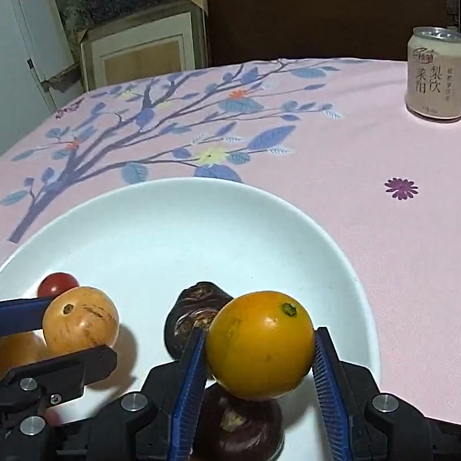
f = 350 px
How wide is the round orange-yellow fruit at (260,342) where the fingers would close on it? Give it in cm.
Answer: 3.7 centimeters
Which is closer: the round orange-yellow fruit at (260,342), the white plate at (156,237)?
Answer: the round orange-yellow fruit
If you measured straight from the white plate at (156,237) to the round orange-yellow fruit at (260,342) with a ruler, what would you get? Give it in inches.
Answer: 5.8 inches
